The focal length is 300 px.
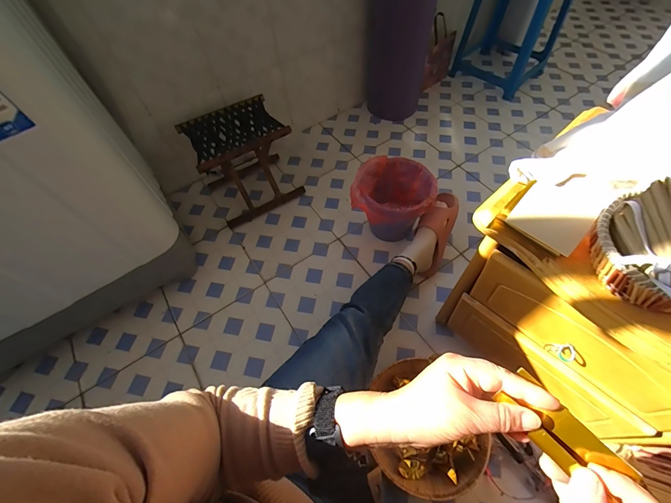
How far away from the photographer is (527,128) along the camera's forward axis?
4.563ft

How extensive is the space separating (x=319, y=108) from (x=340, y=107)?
0.111 meters

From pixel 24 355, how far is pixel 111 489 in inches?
42.32

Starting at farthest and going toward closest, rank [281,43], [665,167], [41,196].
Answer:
1. [281,43]
2. [41,196]
3. [665,167]

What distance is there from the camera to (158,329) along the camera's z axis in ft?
3.263

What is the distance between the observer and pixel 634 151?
44.1 cm

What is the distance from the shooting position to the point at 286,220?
1.185 meters

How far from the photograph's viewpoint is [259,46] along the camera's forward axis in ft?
3.731

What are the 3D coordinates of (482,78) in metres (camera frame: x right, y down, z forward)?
(0.781, -0.917, 1.609)

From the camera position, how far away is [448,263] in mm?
1028

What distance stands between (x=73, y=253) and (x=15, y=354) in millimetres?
376

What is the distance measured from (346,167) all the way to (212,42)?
0.641m

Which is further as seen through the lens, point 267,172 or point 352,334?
point 267,172

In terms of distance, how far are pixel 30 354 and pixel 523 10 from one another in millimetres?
2612

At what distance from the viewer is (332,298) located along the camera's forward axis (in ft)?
3.257

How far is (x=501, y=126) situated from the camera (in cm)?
141.2

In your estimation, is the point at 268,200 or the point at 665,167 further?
the point at 268,200

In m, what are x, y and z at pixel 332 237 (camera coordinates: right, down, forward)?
(-0.013, -0.053, 1.127)

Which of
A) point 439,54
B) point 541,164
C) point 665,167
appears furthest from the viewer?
point 439,54

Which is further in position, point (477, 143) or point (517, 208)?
point (477, 143)

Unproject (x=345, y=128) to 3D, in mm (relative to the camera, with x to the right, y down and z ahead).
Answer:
(48, -597, 1465)

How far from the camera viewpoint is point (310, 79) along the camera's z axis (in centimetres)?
135.6

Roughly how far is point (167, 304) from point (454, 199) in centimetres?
101.4
